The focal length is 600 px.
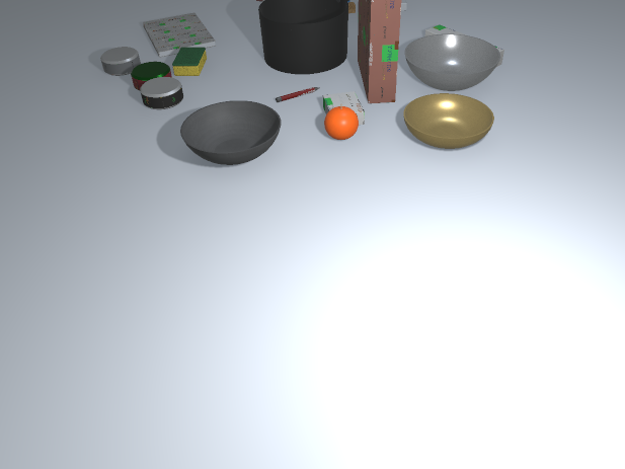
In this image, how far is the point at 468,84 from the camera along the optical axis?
1.20 m

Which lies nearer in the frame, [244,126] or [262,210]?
[262,210]

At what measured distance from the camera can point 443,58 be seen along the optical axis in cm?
132.2

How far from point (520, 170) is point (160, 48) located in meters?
0.89

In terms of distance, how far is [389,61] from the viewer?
116.3 cm

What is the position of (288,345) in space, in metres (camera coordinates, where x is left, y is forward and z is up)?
(0.031, 0.765, -0.142)

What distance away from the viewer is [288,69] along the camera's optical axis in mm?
1331

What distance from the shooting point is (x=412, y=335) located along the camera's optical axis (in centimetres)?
77.1

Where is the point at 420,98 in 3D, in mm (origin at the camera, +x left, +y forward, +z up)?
(-206, 1141, 258)

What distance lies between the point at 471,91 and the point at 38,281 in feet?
2.94

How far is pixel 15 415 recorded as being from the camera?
702mm

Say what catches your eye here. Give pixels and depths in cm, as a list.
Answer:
- bowl (452, 61): 131.9 cm
- sponge (189, 61): 133.4 cm
- pot (305, 40): 127.7 cm

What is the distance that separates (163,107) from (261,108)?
0.773 ft

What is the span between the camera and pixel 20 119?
1227 mm

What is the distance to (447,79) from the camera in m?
1.18

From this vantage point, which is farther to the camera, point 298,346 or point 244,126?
point 244,126

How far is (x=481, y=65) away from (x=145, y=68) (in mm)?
725
